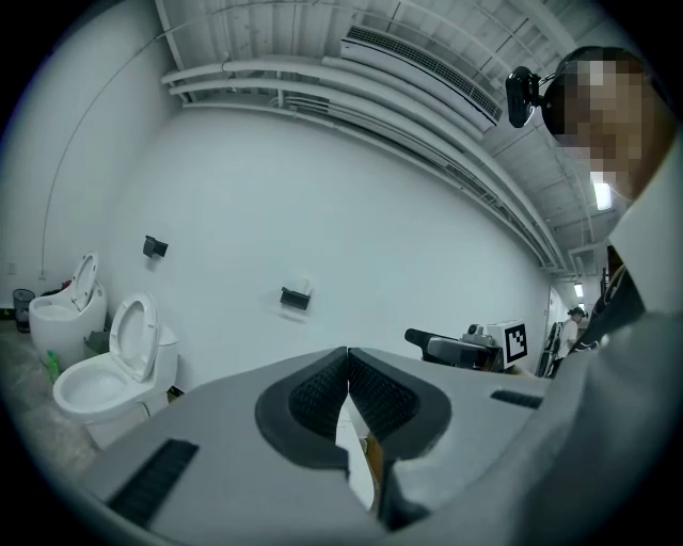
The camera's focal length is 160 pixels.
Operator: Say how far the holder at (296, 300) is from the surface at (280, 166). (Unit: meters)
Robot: 0.998m
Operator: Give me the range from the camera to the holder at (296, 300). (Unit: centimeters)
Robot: 97.2cm
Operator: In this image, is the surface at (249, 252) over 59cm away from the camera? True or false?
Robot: True
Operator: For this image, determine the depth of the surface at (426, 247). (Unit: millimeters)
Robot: 1212mm
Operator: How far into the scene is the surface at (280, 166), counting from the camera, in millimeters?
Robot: 1056mm
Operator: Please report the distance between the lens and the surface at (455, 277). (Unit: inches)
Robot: 48.9in
